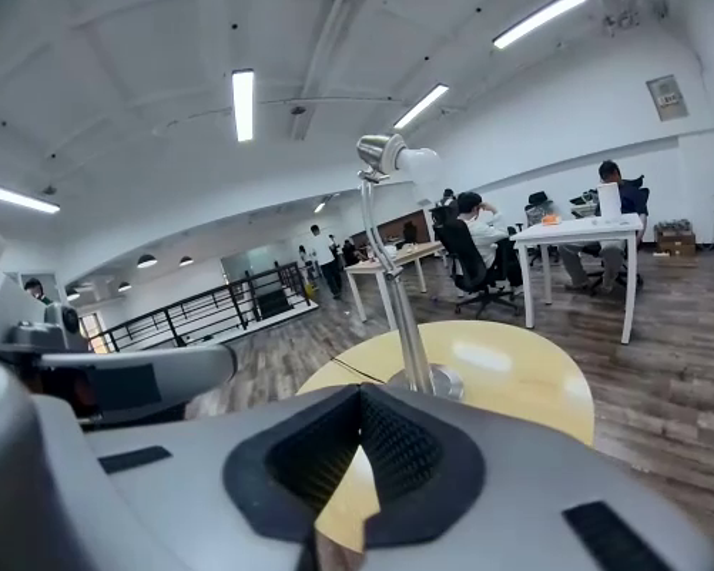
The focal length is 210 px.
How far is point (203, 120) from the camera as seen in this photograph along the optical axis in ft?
7.871

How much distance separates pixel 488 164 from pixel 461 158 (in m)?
0.651

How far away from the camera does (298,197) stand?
12.841 ft

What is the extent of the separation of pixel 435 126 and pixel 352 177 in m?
2.272

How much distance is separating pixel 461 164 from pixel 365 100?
2.485m

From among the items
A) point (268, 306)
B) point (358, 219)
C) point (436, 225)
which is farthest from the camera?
point (358, 219)

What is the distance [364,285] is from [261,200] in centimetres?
284.0

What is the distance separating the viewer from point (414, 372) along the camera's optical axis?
1.150ft

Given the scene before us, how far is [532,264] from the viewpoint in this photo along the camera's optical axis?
9.130 feet

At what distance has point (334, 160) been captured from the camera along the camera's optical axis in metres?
4.139

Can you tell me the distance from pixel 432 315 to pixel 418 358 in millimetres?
2183

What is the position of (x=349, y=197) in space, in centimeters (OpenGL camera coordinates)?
(-20.7, 255.1, -590.4)

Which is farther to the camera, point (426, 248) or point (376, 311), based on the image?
point (376, 311)

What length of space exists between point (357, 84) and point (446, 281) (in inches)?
141.20

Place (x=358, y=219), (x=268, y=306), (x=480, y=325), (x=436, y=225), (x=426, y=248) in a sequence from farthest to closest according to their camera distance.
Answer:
1. (x=358, y=219)
2. (x=268, y=306)
3. (x=426, y=248)
4. (x=436, y=225)
5. (x=480, y=325)

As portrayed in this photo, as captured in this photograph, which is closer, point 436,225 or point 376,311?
point 436,225

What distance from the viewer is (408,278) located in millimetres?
4414

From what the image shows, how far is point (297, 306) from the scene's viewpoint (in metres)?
4.413

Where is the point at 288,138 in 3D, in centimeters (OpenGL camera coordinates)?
(-137.4, 292.8, -367.4)

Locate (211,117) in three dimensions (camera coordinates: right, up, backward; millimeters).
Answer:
(-2267, 2596, -2420)

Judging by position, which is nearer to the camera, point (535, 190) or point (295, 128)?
point (535, 190)

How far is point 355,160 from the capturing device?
433.4 centimetres

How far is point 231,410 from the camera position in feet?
5.157
